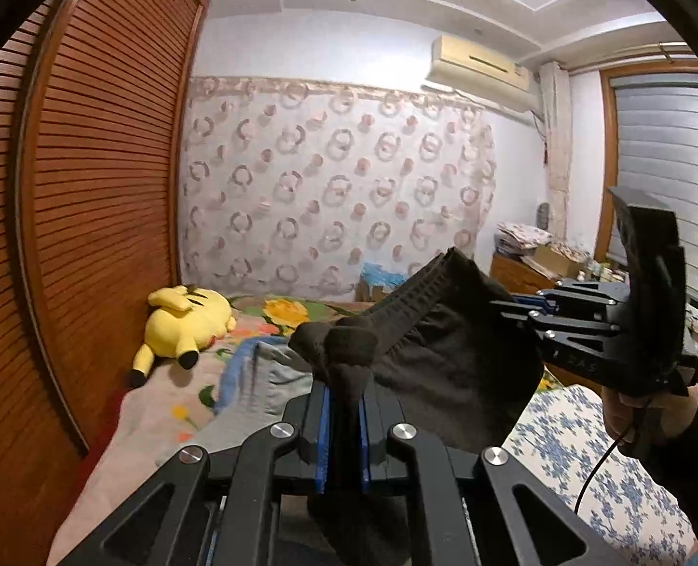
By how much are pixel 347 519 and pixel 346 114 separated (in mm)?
2020

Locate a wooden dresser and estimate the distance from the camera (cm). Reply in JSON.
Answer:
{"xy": [520, 277], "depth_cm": 180.5}

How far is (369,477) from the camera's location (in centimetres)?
6.1

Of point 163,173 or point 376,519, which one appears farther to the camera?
point 163,173

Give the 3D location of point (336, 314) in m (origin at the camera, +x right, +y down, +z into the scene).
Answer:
(-0.052, 0.134, 1.274)

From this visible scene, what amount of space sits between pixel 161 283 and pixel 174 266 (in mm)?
110

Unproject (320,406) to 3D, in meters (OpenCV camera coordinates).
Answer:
(-0.009, 0.039, 0.088)

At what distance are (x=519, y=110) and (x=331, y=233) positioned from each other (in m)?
1.79

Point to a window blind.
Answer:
(675,171)

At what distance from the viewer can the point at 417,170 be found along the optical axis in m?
1.88

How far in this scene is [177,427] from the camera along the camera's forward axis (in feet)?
1.73

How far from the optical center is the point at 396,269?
2060mm

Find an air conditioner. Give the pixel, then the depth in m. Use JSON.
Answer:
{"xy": [482, 70], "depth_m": 1.545}

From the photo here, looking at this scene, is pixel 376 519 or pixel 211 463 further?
pixel 376 519

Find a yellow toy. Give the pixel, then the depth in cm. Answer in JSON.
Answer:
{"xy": [185, 322], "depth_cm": 75.6}

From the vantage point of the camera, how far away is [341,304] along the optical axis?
4.737 feet

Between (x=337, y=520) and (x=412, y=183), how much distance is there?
6.625 feet

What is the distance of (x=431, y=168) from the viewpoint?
1883 millimetres

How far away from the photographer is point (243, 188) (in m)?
1.78

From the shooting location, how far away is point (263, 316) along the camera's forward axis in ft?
3.80

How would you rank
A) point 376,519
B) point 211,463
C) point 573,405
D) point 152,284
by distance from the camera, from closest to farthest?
1. point 211,463
2. point 376,519
3. point 573,405
4. point 152,284
